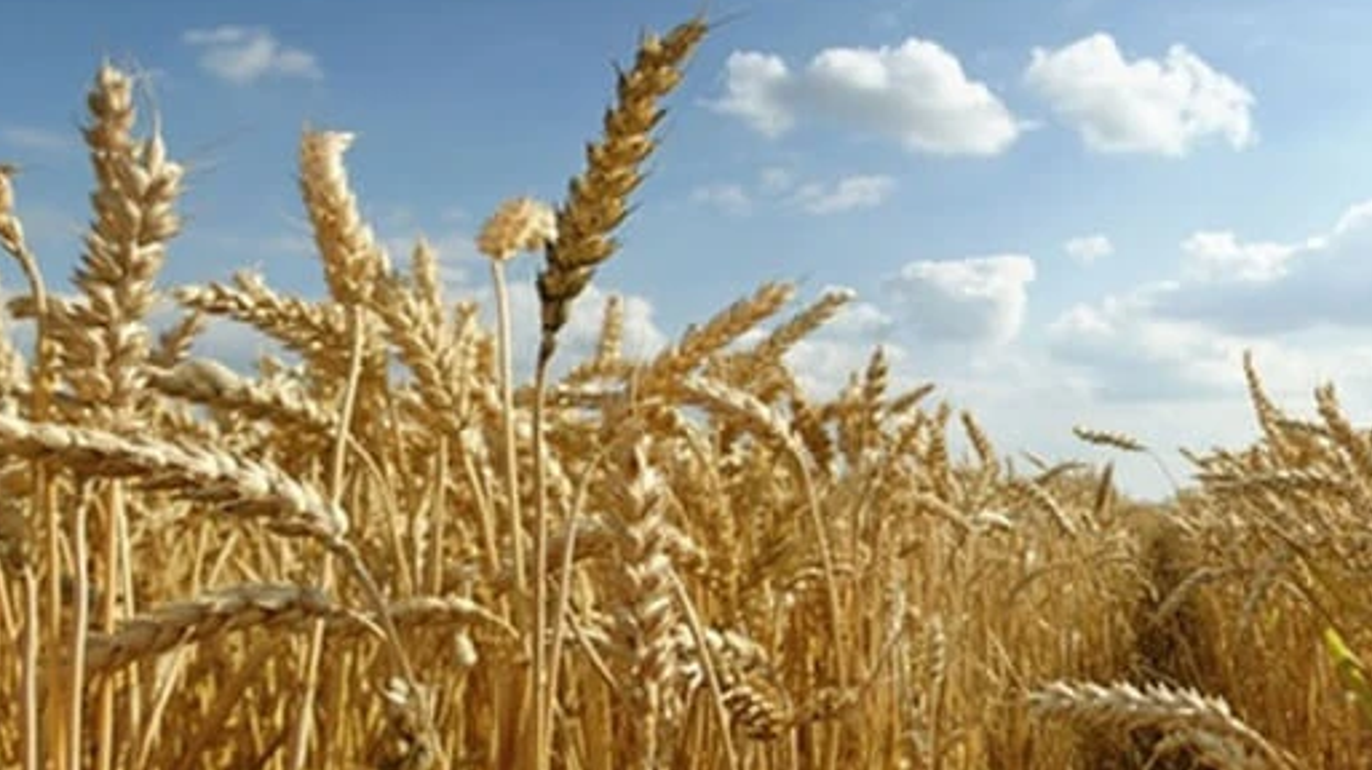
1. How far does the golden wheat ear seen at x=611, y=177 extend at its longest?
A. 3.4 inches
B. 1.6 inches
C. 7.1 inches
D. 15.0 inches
A
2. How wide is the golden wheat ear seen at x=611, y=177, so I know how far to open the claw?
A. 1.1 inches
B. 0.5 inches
B
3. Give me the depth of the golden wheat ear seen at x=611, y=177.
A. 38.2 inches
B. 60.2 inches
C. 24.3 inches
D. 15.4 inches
D
